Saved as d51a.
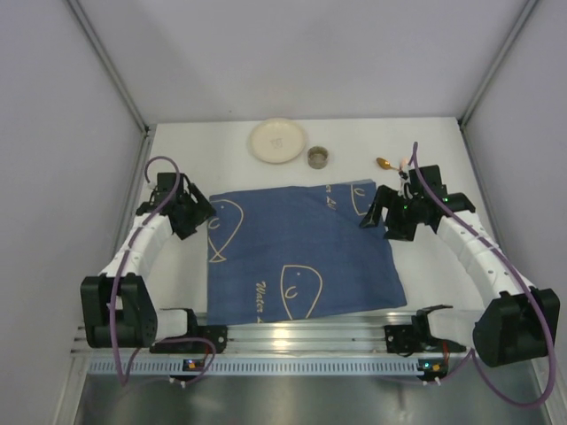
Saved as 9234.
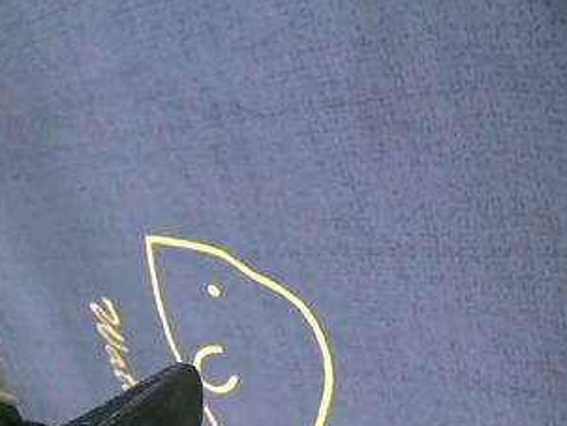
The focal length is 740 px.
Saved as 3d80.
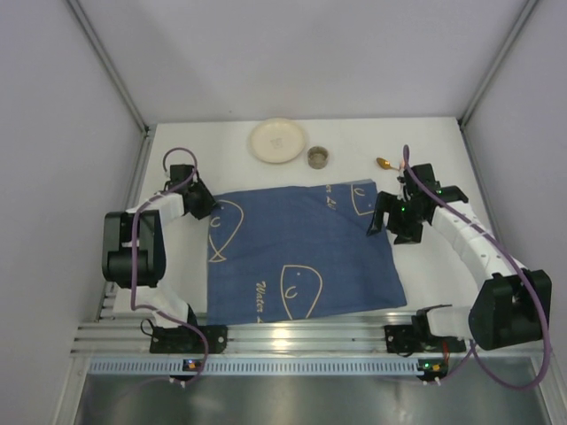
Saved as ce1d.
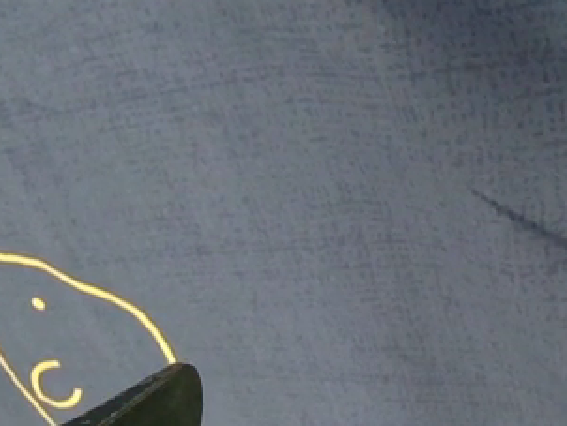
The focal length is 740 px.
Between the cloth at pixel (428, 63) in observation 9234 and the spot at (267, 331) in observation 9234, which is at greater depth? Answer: spot at (267, 331) in observation 9234
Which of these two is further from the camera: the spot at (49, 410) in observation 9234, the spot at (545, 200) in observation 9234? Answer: spot at (49, 410) in observation 9234
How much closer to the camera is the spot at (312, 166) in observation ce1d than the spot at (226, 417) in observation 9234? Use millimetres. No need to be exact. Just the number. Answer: 175
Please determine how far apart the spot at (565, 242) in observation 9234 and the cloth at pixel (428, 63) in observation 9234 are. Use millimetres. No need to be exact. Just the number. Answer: 77
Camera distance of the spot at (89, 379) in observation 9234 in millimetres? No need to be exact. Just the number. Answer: 503
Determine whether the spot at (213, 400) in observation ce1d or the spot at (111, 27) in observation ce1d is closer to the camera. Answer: spot at (111, 27) in observation ce1d
